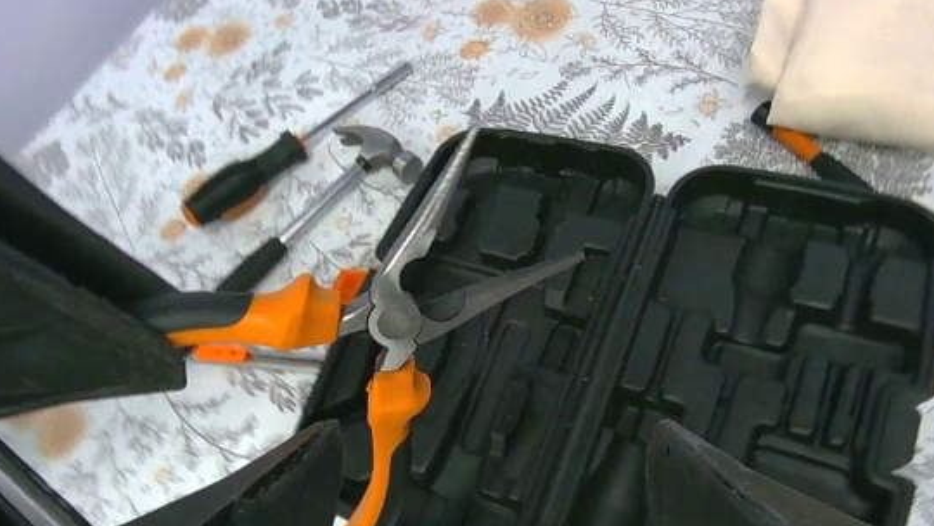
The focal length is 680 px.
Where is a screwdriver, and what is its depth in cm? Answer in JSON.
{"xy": [234, 191], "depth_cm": 47.2}
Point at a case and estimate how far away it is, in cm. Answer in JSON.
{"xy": [753, 307], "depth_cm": 36.0}
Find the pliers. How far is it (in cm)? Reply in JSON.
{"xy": [303, 315], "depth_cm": 18.0}
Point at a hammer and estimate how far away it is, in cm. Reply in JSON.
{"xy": [379, 151], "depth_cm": 46.5}
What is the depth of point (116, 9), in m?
0.648
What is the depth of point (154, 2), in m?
0.665
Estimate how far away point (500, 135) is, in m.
0.423
